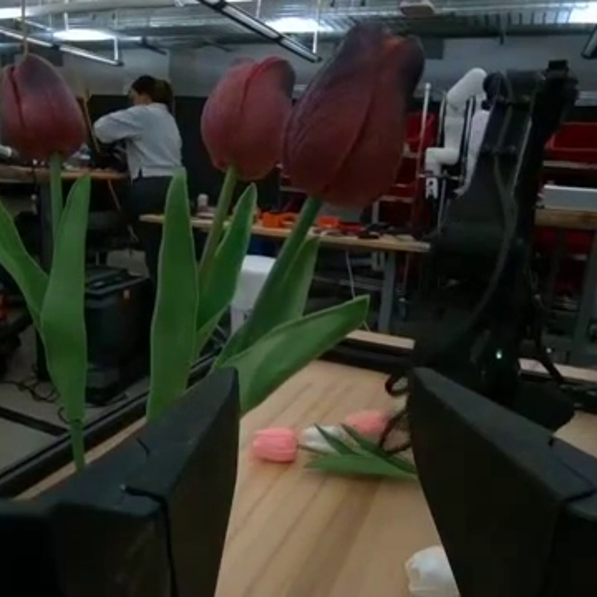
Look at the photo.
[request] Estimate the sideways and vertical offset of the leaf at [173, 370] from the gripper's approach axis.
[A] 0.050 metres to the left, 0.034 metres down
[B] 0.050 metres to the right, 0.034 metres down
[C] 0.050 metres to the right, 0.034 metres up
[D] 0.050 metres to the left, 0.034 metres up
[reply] A
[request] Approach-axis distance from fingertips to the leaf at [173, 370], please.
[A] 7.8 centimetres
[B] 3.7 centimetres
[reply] A
